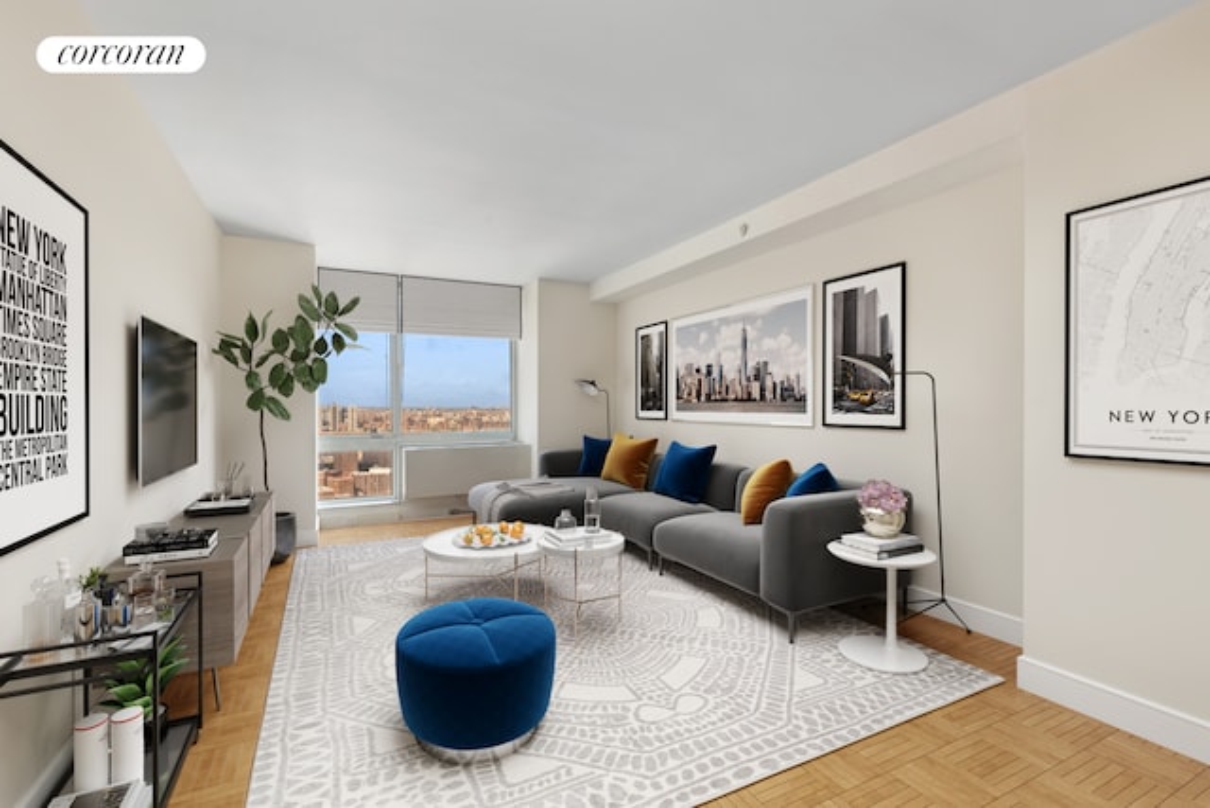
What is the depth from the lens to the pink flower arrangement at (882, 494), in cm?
282.6
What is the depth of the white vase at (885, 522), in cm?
281.1
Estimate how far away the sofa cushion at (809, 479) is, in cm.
339.3
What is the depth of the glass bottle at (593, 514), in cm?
348.0
